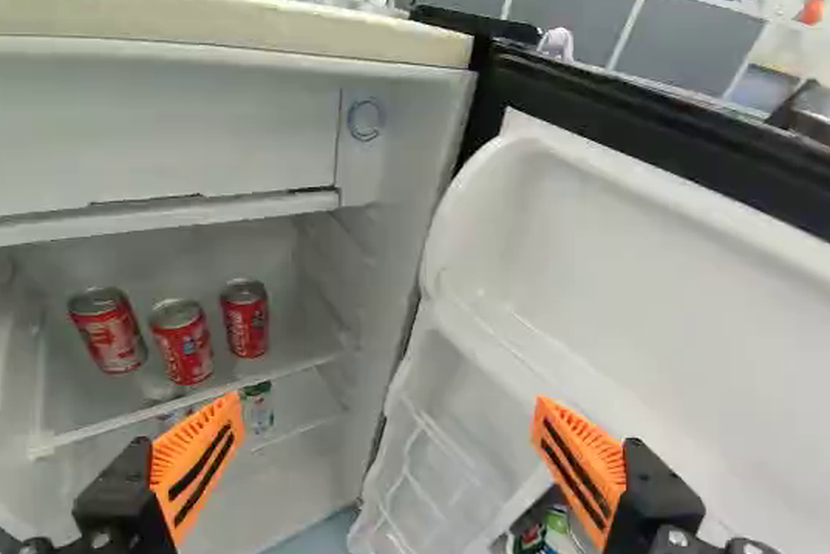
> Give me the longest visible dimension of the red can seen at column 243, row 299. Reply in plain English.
I'd guess 108 mm.
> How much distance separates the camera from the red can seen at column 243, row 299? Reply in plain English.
The camera is 464 mm from the red can seen at column 243, row 299.
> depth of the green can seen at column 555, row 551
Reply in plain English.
Somewhere near 290 mm.
